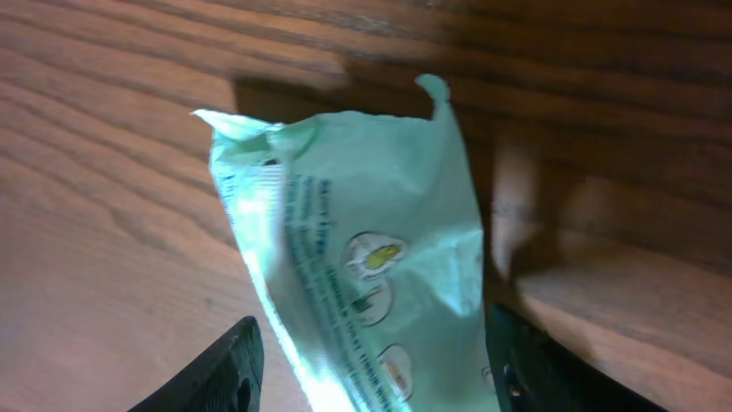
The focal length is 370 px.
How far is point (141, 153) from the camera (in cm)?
13.2
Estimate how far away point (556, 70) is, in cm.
8.2
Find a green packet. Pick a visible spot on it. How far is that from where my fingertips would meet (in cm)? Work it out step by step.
Where the fingertips would meet: pixel (361, 340), depth ≈ 9.5 cm
Green packet: pixel (344, 184), depth ≈ 7.8 cm
Ahead = object depth - fingertip depth = 7.8 - 9.5 = -1.7 cm
Right of the fingertips ≈ -0.4 cm
Down from the fingertips ≈ -3.9 cm
Total distance = √(ahead² + right² + down²) = √((-1.7)² + (-0.4)² + (-3.9)²) = 4.3 cm
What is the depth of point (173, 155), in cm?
12.8
